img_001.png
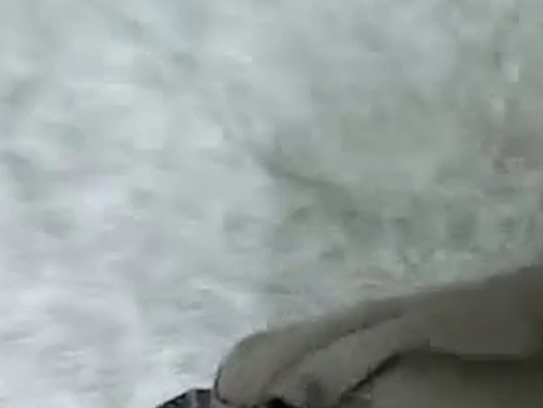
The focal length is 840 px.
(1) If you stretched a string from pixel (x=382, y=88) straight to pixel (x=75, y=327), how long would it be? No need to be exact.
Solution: 6 centimeters
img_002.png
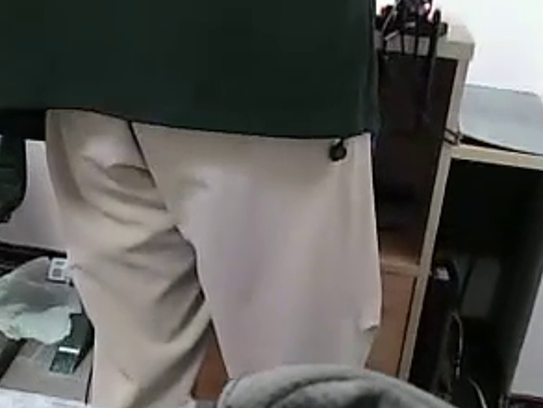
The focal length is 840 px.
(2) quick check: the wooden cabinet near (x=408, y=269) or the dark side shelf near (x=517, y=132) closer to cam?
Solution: the wooden cabinet
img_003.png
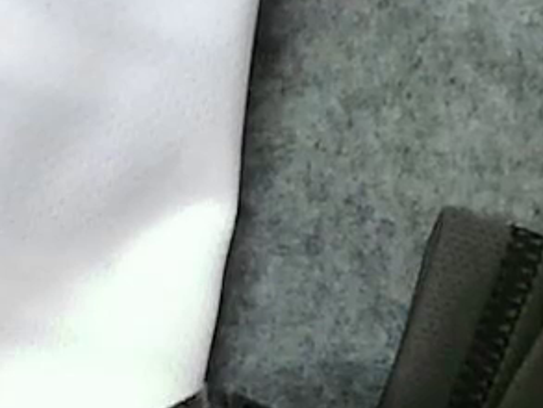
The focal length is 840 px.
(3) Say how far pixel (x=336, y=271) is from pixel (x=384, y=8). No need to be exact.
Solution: 5 centimeters
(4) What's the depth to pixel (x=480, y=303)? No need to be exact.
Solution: 14 centimeters
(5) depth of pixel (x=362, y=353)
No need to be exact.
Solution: 14 centimeters
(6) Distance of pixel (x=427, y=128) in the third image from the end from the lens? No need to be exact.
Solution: 13 centimeters
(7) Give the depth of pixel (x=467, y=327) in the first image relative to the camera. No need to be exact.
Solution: 13 centimeters
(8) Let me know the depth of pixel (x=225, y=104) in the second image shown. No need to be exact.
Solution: 81 centimeters
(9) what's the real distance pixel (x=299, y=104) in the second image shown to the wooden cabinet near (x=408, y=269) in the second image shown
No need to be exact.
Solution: 52 centimeters
